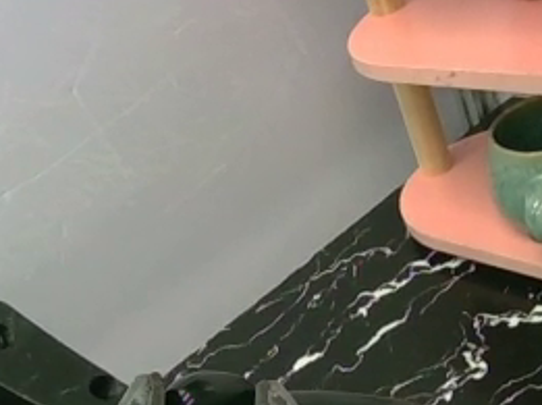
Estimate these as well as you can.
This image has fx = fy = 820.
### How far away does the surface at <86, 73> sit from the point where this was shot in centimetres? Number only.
69.2

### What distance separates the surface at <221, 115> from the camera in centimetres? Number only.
77.3

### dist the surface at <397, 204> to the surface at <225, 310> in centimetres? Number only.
20.4

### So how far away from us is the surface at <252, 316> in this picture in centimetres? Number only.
76.9

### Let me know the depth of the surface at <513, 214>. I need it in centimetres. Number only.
63.8

